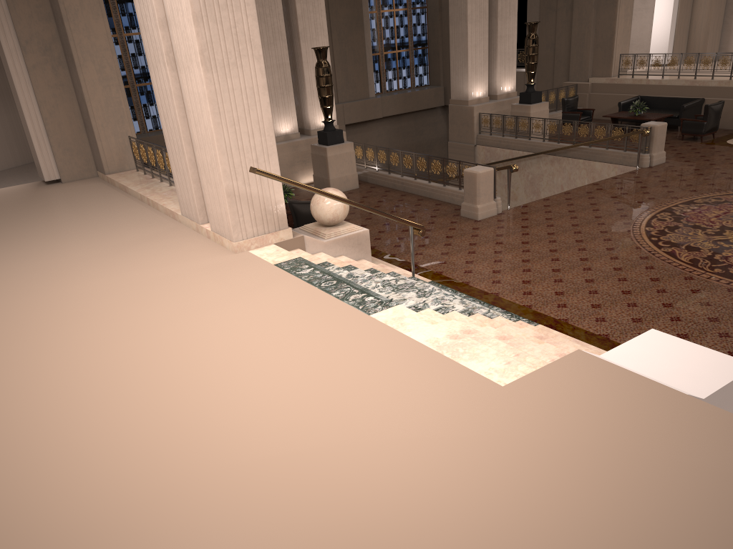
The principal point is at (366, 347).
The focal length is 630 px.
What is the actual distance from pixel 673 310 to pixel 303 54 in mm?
9924

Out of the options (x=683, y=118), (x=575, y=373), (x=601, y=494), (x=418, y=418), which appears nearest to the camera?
(x=601, y=494)

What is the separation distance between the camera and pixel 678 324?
6.82 m

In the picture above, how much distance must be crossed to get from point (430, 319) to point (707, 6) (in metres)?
20.7

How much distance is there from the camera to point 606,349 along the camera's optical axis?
21.2 feet

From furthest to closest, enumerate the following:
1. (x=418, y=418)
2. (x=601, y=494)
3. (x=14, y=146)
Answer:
(x=14, y=146)
(x=418, y=418)
(x=601, y=494)

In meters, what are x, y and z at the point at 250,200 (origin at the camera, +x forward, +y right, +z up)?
(7.07, -1.30, 1.64)

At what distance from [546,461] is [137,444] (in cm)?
247

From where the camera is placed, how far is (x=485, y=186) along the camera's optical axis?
1060cm

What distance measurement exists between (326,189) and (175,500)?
537cm

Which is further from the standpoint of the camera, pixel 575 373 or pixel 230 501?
pixel 575 373

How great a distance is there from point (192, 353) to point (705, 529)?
3715 mm

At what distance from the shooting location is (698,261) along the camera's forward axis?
27.4 feet

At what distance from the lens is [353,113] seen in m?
21.8

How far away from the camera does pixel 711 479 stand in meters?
3.24

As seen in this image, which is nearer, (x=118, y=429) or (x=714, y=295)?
(x=118, y=429)

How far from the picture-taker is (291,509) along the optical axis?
331 cm

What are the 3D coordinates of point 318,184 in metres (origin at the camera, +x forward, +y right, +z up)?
(13.53, -1.04, 3.49)

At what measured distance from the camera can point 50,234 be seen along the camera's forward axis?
8.59 meters

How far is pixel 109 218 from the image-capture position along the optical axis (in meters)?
9.11

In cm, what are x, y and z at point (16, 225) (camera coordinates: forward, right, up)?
(921, -512, 177)

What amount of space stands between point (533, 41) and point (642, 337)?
12.7 meters

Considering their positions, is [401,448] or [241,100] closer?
[401,448]
